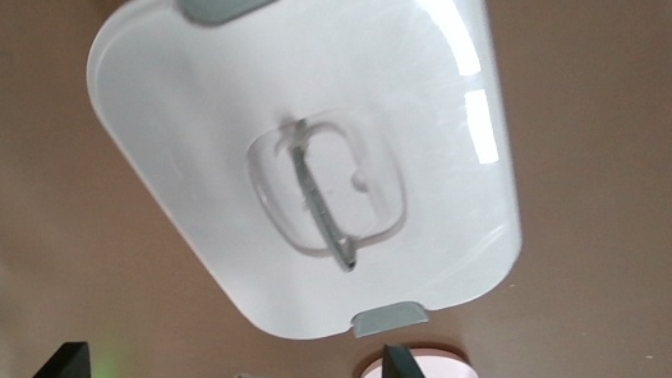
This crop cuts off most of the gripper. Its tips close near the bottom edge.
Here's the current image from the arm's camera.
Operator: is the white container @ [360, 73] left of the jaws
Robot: nope
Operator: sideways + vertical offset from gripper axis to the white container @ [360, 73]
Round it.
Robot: 0.06 m to the right and 0.12 m up
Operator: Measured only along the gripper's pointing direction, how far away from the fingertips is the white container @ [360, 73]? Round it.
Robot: 0.14 m
